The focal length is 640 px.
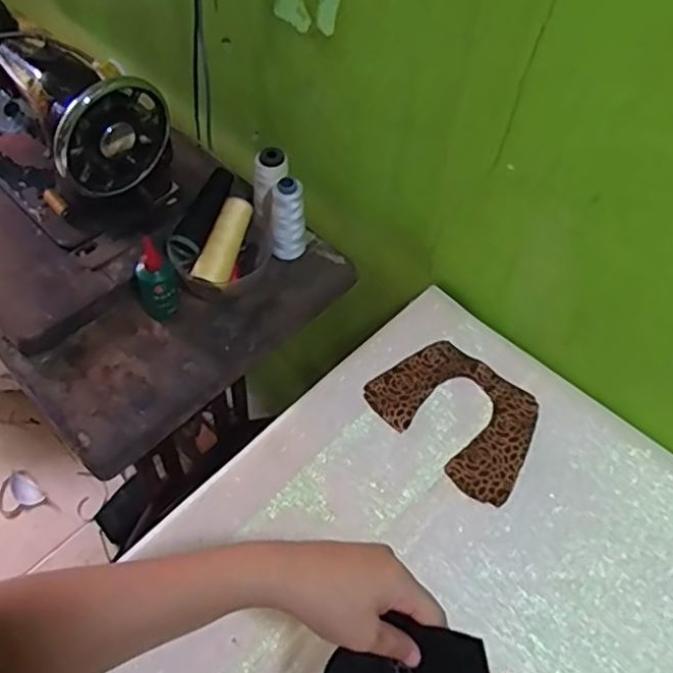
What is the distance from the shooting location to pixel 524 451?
66.9 centimetres

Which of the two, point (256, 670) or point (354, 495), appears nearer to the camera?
point (256, 670)

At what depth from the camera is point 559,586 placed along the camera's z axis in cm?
60.4

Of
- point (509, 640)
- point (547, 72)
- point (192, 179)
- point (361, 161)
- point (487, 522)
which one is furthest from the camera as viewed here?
point (192, 179)

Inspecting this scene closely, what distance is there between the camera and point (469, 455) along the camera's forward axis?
667 mm

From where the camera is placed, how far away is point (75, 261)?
29.74 inches

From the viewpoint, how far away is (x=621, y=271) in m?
0.59

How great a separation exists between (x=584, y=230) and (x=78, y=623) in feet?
1.64

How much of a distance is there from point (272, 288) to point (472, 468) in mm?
302

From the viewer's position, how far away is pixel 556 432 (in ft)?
2.23

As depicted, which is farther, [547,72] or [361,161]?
[361,161]

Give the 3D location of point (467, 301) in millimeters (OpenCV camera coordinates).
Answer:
(150, -43, 764)

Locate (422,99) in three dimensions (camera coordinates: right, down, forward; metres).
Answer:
(0.084, -0.237, 0.624)

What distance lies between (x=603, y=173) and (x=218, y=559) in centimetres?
42.1

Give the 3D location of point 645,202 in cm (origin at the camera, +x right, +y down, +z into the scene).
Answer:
(24.6, -11.0, 53.3)

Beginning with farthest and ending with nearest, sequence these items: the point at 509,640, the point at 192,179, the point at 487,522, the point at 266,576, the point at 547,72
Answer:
the point at 192,179, the point at 487,522, the point at 509,640, the point at 547,72, the point at 266,576

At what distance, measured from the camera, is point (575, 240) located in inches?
23.76

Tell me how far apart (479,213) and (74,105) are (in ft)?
1.39

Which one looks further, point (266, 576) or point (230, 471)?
point (230, 471)

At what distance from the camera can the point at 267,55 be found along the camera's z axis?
0.74 meters

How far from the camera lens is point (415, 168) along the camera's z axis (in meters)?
0.68

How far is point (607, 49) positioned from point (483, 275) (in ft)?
0.93

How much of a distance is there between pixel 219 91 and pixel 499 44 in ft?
1.46
